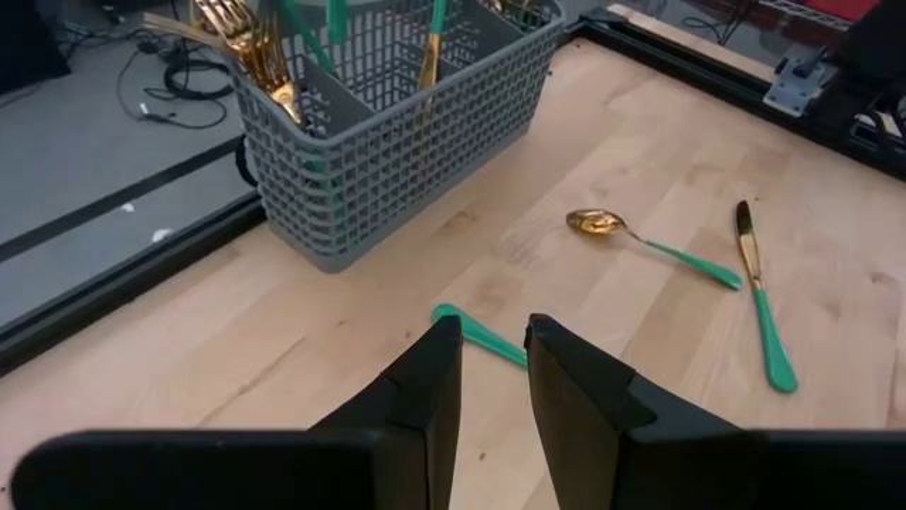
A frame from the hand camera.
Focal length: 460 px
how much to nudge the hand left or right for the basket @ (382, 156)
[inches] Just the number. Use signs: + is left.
2.5
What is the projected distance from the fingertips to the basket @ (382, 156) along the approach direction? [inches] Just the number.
9.5
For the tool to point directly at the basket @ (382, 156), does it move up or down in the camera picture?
up
